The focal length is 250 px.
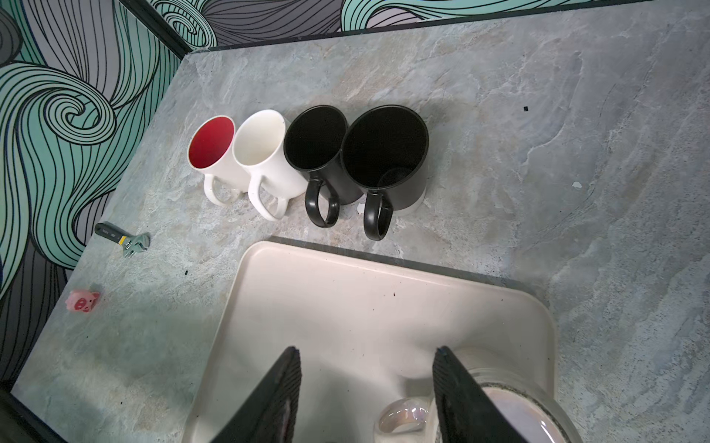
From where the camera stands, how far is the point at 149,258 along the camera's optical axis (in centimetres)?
43.1

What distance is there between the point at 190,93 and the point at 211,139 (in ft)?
0.91

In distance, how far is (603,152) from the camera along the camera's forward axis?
27.7cm

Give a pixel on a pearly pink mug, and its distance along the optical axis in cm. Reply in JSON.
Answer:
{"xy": [519, 410], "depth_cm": 13.8}

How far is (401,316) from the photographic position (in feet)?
0.93

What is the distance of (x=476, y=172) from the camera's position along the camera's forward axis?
31.1cm

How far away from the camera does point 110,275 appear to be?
44.4 cm

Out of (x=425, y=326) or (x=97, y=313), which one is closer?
(x=425, y=326)

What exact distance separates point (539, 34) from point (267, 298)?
506 millimetres

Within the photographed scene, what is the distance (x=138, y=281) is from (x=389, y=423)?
0.46 m

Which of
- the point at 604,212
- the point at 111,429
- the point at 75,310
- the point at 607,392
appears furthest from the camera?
the point at 75,310

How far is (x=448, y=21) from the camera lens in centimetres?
41.6

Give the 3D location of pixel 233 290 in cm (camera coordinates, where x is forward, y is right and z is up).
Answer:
(34.7, -18.3, -9.5)

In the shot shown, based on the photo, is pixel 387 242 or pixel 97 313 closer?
pixel 387 242

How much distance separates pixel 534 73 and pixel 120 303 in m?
0.71

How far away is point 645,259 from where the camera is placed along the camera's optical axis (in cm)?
23.8

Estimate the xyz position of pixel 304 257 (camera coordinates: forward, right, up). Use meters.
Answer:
(0.340, -0.082, -0.050)

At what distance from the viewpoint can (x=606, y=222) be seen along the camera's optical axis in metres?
0.26
